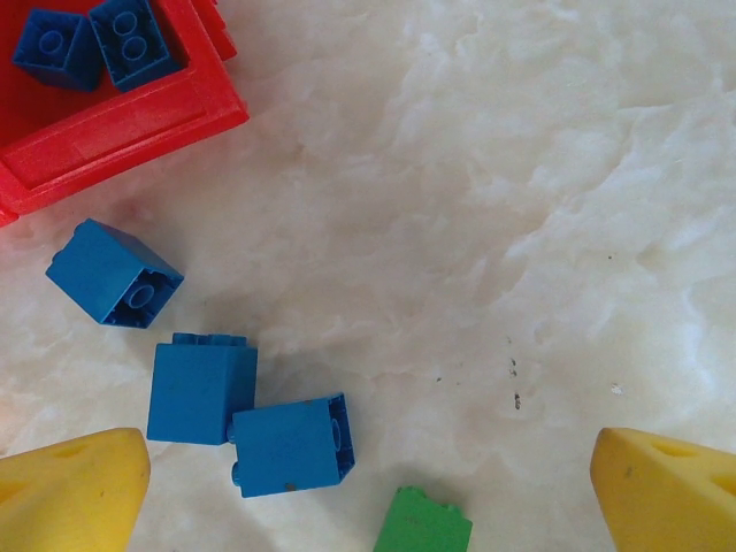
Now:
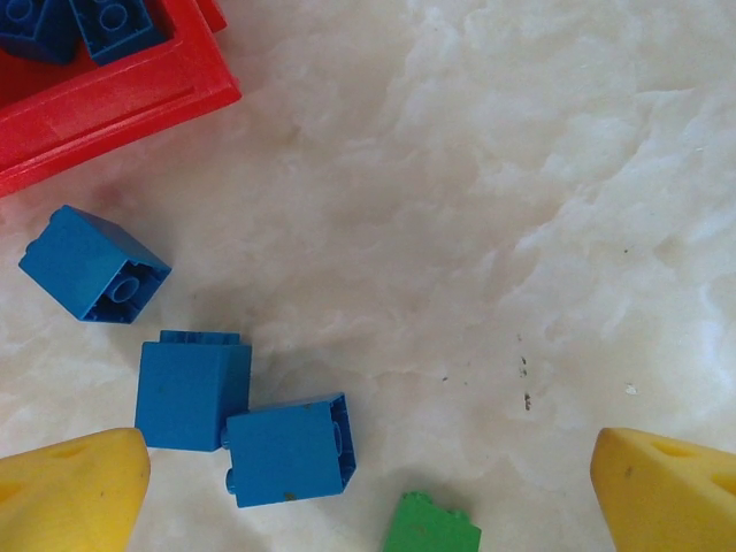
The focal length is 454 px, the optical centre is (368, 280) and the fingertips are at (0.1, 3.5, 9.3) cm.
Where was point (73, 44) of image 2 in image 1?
[97, 73]
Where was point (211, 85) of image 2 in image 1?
[221, 108]
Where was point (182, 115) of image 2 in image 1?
[194, 136]
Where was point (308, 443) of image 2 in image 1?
[307, 437]
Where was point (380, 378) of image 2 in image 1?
[377, 379]
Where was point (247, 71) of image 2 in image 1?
[255, 95]
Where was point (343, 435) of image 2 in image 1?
[342, 432]
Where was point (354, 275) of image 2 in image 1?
[354, 282]
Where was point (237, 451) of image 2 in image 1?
[242, 445]
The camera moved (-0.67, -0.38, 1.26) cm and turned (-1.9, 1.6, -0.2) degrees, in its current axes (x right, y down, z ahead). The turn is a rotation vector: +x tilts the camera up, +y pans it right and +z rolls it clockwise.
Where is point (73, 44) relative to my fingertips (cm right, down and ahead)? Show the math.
Match in image 1: (97, 73)
Lens distortion: small
Without the rotation = (97, 73) rotated by (1.9, -1.6, 0.2) degrees = (76, 50)
Parallax in y = 50 − 44 = 6 px, too small to triangulate
Depth by eye ≈ 21.9 cm
Right of the camera ≈ -14.4 cm
Down from the camera ≈ -11.6 cm
Offset = (right, down, depth) − fingertips = (-14.4, -11.6, 21.9) − (0.1, 3.5, 9.3) = (-14.5, -15.1, 12.6) cm
Between the fingers? no
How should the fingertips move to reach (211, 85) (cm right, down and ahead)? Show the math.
Match in image 1: (221, 108)
Lens distortion: small
Without the rotation = (221, 108) rotated by (1.9, -1.6, 0.2) degrees = (205, 88)
Parallax in x = 205 − 211 = -6 px, too small to triangulate
Depth by eye ≈ 17.9 cm
Right of the camera ≈ -6.3 cm
Down from the camera ≈ -7.8 cm
Offset = (right, down, depth) − fingertips = (-6.3, -7.8, 17.9) − (0.1, 3.5, 9.3) = (-6.4, -11.3, 8.6) cm
Between the fingers? no
